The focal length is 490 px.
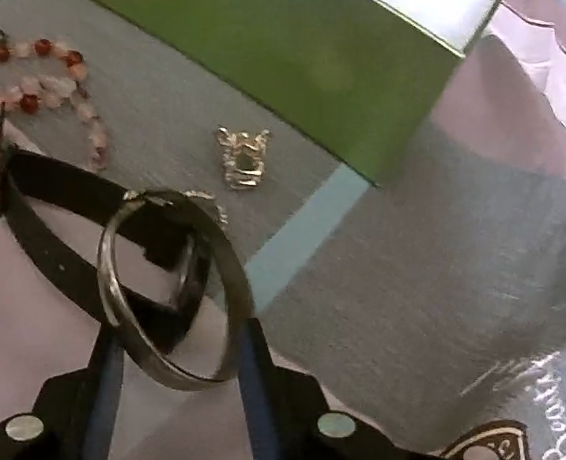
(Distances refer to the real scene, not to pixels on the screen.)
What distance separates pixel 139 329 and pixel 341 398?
70 mm

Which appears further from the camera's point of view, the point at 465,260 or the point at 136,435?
the point at 465,260

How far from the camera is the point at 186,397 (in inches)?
5.23

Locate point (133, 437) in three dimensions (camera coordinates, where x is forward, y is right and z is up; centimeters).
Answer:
(12.2, -3.9, -5.8)

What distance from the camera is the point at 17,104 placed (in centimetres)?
16.8

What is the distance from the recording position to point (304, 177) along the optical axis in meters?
0.193

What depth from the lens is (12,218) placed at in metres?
0.133

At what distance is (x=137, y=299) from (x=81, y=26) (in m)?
0.154

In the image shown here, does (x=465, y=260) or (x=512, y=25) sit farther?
(x=512, y=25)

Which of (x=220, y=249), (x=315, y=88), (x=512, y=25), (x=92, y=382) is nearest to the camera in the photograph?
(x=92, y=382)

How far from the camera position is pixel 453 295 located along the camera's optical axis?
182 mm

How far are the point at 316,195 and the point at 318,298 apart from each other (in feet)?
0.144

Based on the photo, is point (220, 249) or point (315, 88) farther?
point (315, 88)

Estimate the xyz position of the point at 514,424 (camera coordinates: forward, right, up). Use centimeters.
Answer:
(13.9, 7.9, -6.3)

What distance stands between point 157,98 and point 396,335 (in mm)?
132

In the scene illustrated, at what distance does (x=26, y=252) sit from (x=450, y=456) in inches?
5.81

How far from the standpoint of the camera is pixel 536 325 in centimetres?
16.8

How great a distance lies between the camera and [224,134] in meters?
0.176

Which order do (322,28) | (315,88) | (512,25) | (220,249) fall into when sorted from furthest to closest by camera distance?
(512,25), (315,88), (322,28), (220,249)

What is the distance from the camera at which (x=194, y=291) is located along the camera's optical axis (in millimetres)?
138

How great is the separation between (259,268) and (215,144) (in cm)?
5.5

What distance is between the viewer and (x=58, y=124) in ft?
0.560

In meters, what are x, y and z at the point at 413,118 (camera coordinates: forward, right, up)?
(0.170, 0.049, 0.039)
